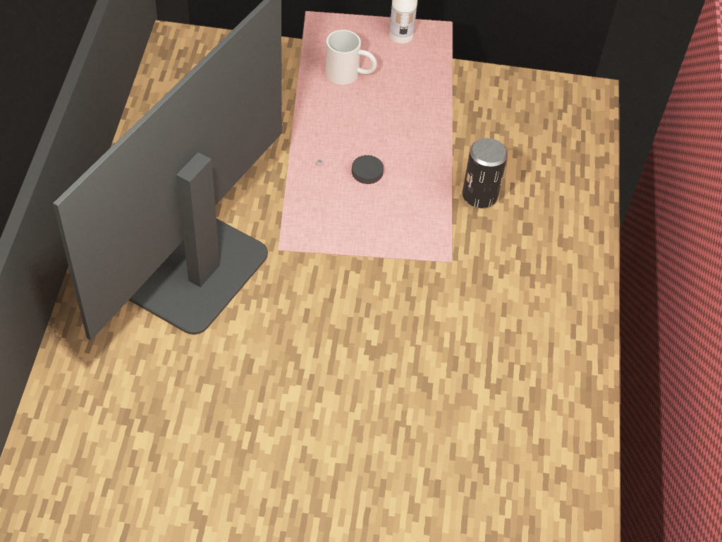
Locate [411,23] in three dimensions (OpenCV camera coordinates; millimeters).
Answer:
(100, -491, 2307)

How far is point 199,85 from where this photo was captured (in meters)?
1.68

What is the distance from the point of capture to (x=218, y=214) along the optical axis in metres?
2.06

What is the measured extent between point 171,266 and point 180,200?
0.21m

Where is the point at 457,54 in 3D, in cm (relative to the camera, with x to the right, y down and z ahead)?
(22.7, -50.9, 273.3)

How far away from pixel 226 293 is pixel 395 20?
27.81 inches

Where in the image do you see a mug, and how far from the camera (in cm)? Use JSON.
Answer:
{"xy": [345, 57], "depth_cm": 220.6}

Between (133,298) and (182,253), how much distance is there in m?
0.12

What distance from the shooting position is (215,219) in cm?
187.3

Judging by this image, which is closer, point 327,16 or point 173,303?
point 173,303

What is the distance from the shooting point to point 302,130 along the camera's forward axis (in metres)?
2.18

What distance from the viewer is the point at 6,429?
5.789 feet

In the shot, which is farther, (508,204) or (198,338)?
(508,204)

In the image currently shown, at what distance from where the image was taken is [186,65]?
227.3 centimetres

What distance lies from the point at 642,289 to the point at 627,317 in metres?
0.13

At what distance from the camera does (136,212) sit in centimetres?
168.6

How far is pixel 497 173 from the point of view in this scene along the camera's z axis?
2021 mm

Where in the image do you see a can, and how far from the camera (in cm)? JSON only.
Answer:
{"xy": [484, 173], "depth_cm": 201.4}

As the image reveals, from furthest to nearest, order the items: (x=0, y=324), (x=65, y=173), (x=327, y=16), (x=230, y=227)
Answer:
(x=327, y=16) > (x=230, y=227) > (x=65, y=173) > (x=0, y=324)
